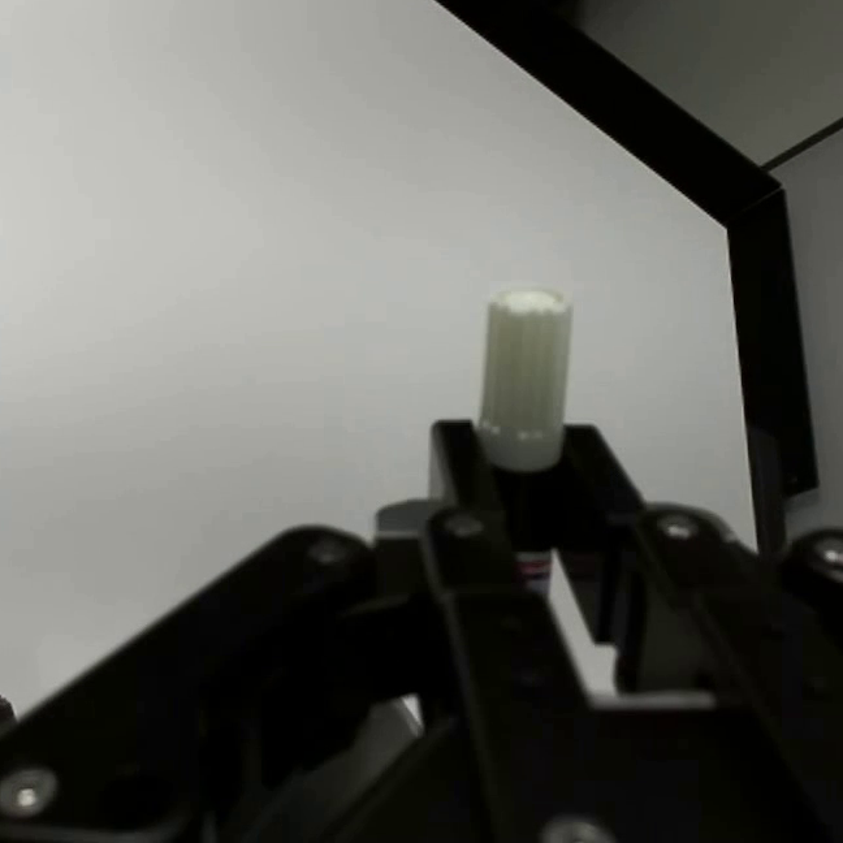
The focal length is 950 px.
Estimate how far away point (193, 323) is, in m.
0.469
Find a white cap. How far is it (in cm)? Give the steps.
Pixel: (527, 350)
Opposite edges: (517, 471), (530, 290)
Size in pixels = sqrt((530 - 517)**2 + (471 - 290)**2) = 181 px
True size ~ 3.1 cm
Distance = focal length * true size / size in pixels = 950 * 3.1 / 181 = 16.3 cm
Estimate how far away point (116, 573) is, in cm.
39.6
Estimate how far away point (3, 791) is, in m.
0.083
